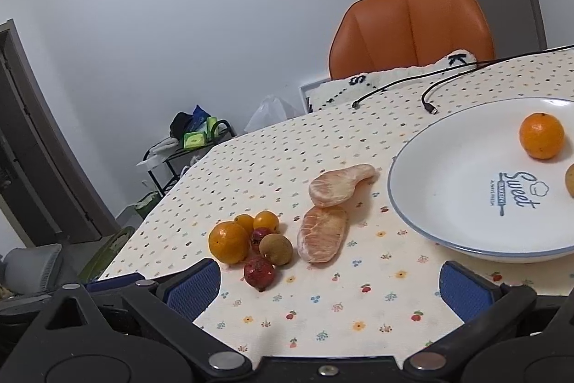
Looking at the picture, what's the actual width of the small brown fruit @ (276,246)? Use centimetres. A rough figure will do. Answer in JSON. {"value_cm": 3}
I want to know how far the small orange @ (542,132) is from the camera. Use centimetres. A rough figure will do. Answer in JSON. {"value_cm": 24}
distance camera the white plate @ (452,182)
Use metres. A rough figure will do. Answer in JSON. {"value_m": 0.28}
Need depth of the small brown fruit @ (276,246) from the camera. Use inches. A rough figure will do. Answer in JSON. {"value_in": 11}
